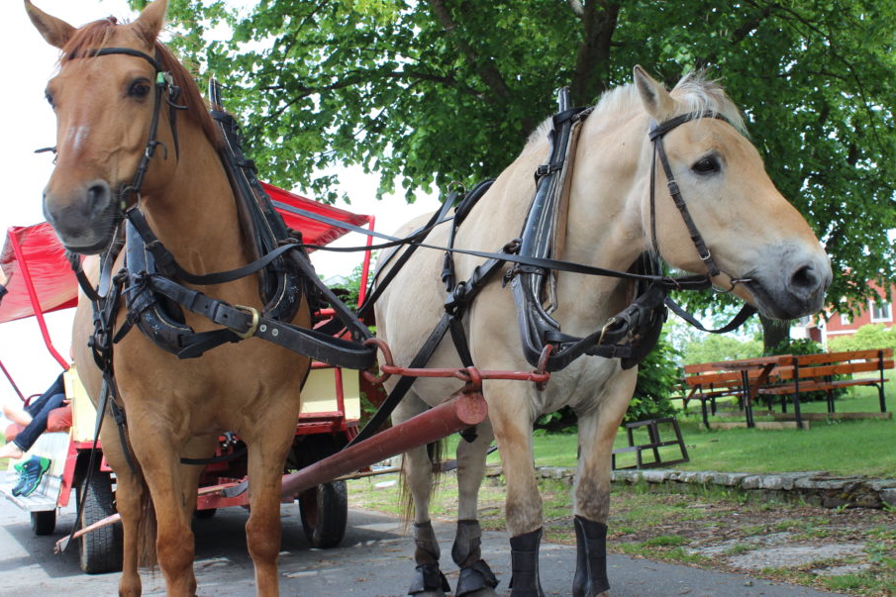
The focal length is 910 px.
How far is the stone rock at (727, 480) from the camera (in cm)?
755.1
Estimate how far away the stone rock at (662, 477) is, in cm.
829.7
